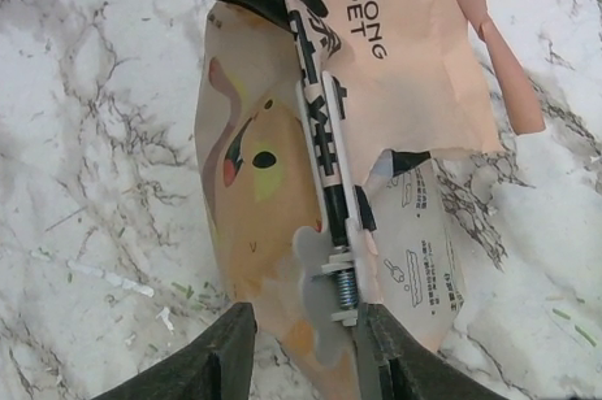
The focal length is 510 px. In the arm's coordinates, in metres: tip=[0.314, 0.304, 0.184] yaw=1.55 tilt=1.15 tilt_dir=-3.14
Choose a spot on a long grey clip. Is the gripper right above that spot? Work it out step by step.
Long grey clip: at (333, 252)
Going straight down, the gripper lands at: (315, 329)
Error right in the image ~ 0.007 m
Error up in the image ~ 0.024 m
Image right, in the arm's axes = (cos(yaw), sin(yaw)) = (cos(1.55), sin(1.55)) = (0.021, 1.000)
Image up, in the arm's axes = (-sin(yaw), cos(yaw)) = (-1.000, 0.021)
Move = error right * image right + error up * image up = 0.007 * (0.021, 1.000) + 0.024 * (-1.000, 0.021) = (-0.024, 0.008) m
New position = tip + move = (0.314, 0.304) + (-0.024, 0.008) = (0.290, 0.312) m
Length of the move = sqrt((-0.024)**2 + 0.008**2) = 0.025 m
Lined up (within 0.02 m)? 0.025 >= 0.02, so no
